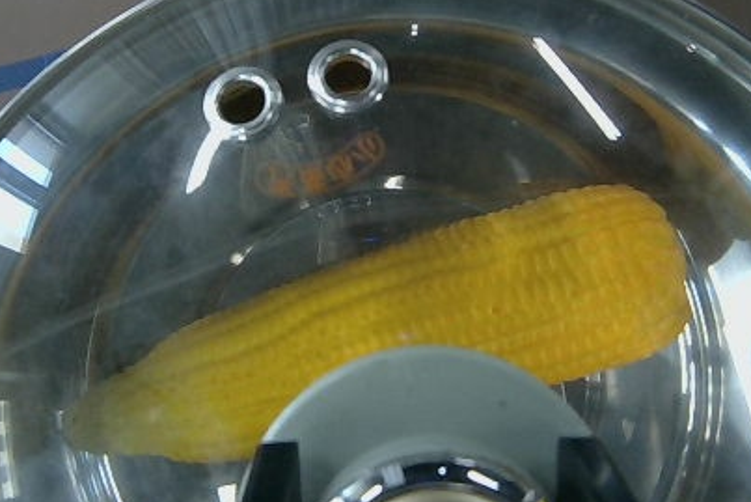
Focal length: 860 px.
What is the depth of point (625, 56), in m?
0.198
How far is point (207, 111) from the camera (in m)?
0.229
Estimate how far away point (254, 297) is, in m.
0.239
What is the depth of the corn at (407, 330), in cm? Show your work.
Physical size ≈ 17.1 cm
Edges: (66, 428), (680, 252)
Apparent size = √((680 − 66)² + (428 − 252)²) = 639 px
Depth = focal length × physical size / apparent size = 860 × 17.1 / 639 = 23.0 cm
